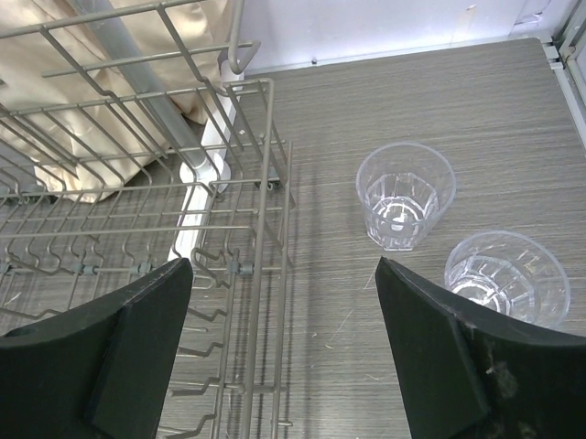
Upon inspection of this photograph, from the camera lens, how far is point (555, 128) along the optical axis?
0.400 m

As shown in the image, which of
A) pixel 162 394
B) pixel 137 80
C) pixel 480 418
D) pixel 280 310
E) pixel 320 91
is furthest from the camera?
pixel 320 91

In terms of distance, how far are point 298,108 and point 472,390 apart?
0.449 meters

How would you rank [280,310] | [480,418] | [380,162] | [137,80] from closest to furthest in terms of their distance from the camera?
[480,418]
[137,80]
[380,162]
[280,310]

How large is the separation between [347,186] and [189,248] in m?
0.194

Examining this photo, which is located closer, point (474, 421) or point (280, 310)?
point (474, 421)

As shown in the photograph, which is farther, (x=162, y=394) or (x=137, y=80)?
(x=137, y=80)

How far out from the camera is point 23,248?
0.471 metres

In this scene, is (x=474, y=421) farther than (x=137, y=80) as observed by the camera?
No

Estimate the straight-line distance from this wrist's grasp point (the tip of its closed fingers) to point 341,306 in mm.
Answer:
230

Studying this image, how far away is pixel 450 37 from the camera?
1.589 ft

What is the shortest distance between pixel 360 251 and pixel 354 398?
0.469 ft

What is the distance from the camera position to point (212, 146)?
1.227 ft

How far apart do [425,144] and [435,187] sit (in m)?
0.102

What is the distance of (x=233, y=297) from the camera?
384 mm

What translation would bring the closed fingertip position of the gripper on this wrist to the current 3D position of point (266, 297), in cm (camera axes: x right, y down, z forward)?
(-2.0, 6.1, 23.1)

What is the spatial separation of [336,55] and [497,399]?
20.89 inches

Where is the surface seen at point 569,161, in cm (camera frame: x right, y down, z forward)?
(30.2, -6.7, 38.1)

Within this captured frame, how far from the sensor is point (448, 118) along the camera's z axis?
43.1cm

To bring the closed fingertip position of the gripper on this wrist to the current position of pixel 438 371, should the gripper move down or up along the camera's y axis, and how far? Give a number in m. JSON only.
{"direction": "down", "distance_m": 0.020}

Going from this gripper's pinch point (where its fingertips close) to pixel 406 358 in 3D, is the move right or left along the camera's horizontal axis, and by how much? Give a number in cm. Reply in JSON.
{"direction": "right", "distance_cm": 4.0}

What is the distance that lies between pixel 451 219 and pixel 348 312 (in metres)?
0.148

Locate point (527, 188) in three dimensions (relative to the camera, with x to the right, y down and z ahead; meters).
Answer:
(0.254, -0.037, 0.377)

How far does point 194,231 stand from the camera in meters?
0.411

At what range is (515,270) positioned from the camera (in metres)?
0.296

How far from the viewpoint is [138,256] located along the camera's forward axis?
1.416 ft

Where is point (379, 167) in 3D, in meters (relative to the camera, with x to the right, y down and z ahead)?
(0.087, -0.053, 0.343)
